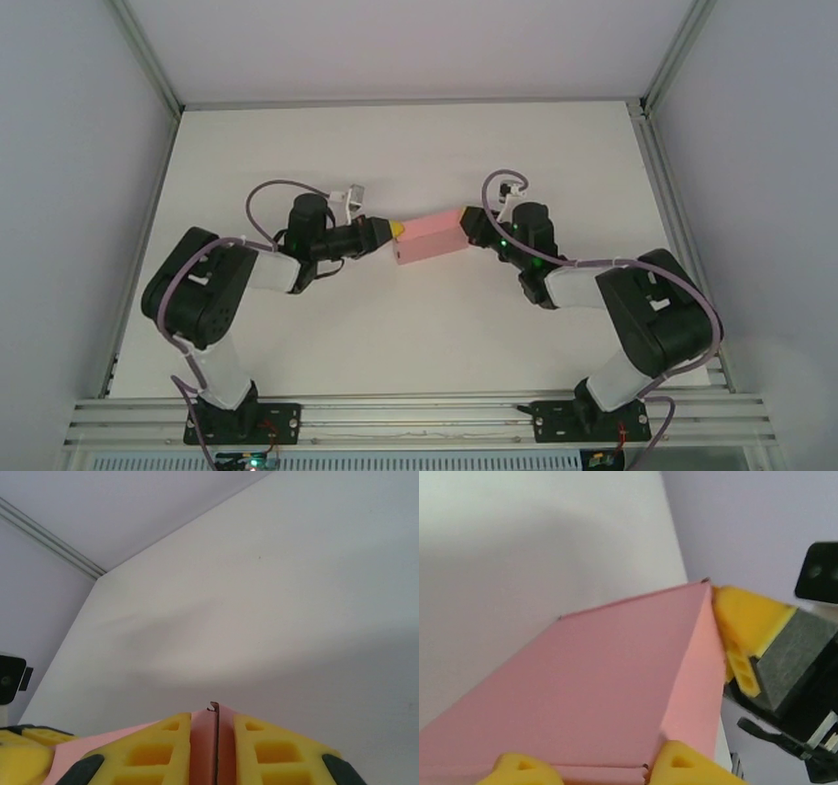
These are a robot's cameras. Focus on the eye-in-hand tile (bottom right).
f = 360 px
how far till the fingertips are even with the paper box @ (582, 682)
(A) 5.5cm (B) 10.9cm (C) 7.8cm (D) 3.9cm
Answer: D
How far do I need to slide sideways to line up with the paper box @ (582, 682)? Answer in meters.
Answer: 0.011m left.
